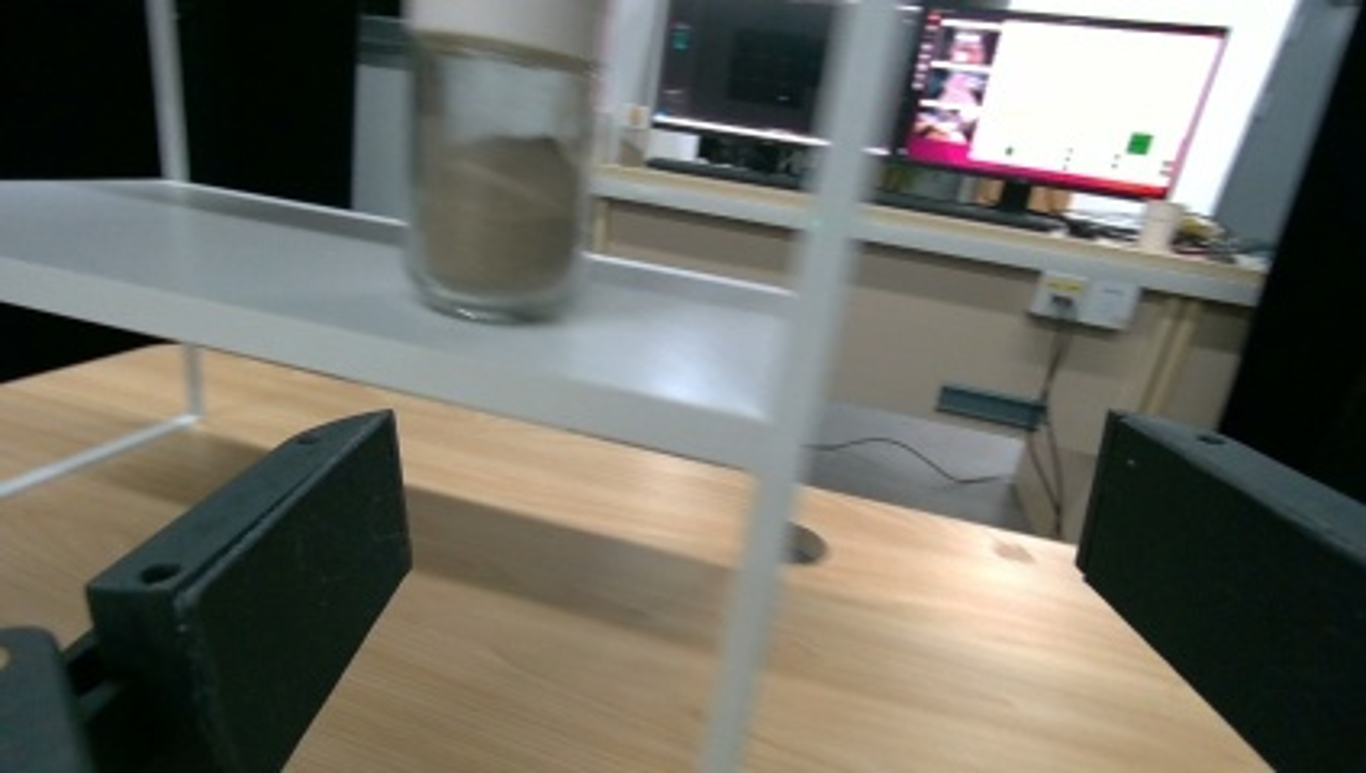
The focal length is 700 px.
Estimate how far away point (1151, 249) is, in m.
1.35
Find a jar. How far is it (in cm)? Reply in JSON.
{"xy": [500, 165], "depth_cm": 21.0}
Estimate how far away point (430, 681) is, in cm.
26.7
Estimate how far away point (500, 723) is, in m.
0.25
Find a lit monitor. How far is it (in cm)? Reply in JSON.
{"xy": [1051, 98], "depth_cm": 148.7}
